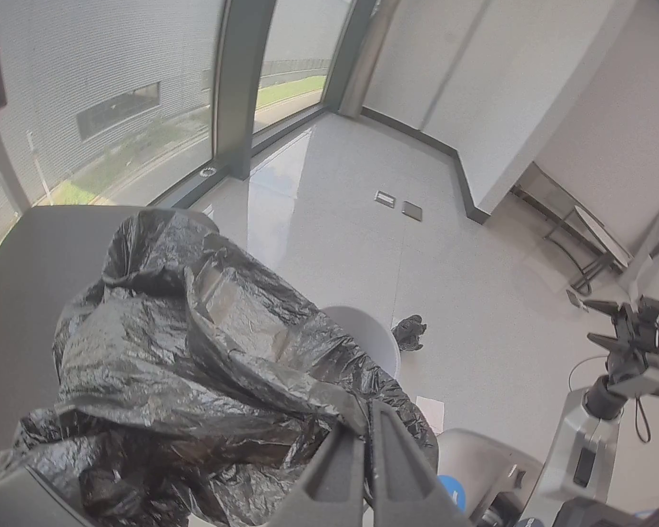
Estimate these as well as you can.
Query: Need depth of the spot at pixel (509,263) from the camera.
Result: The estimated depth of the spot at pixel (509,263) from the camera is 129.0 cm.
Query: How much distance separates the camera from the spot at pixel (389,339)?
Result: Measured from the camera, the spot at pixel (389,339) is 50.1 cm away.
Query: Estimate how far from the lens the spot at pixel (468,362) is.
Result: In camera coordinates, the spot at pixel (468,362) has a depth of 77.3 cm.
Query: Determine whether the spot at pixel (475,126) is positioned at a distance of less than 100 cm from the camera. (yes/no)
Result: no
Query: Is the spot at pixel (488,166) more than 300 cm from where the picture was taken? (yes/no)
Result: no
